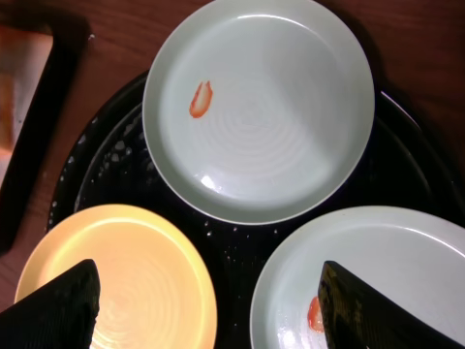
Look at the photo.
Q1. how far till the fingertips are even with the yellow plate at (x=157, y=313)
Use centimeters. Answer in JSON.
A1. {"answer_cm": 13.0}

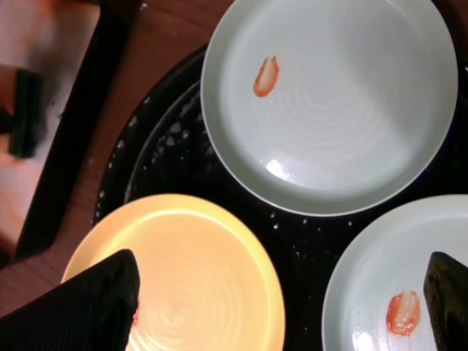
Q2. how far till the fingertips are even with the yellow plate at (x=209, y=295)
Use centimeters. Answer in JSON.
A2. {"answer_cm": 13.8}

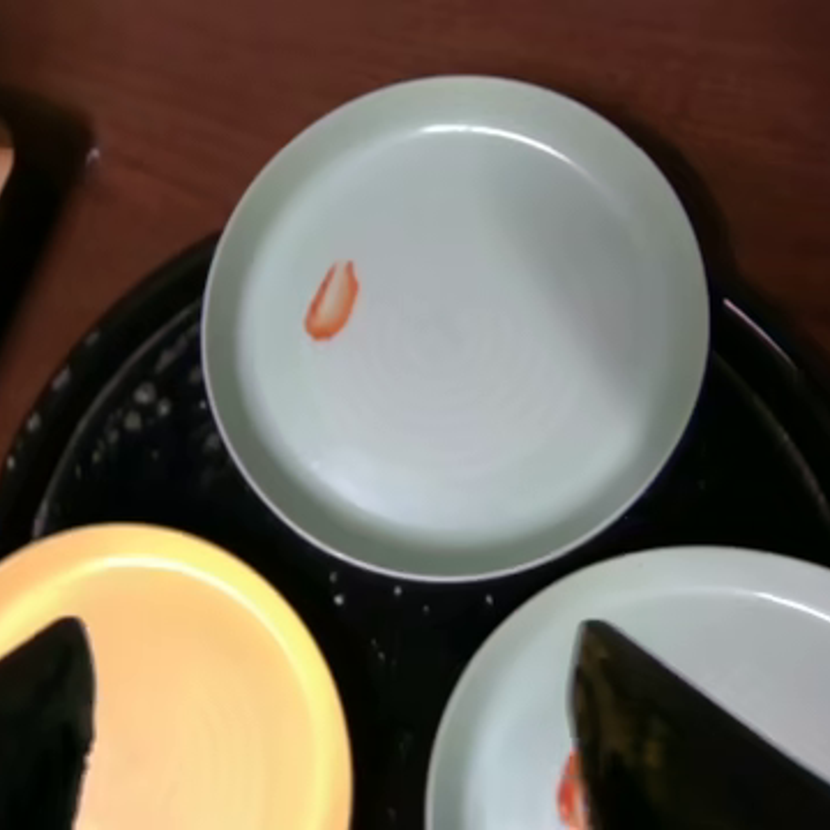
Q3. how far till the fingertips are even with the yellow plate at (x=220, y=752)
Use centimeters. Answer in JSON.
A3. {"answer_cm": 13.7}

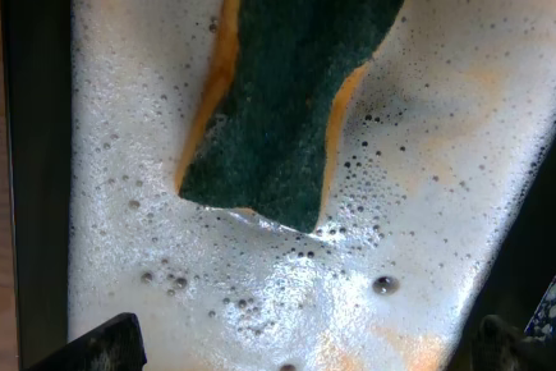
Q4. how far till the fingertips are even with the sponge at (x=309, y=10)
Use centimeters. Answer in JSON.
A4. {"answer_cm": 6.3}

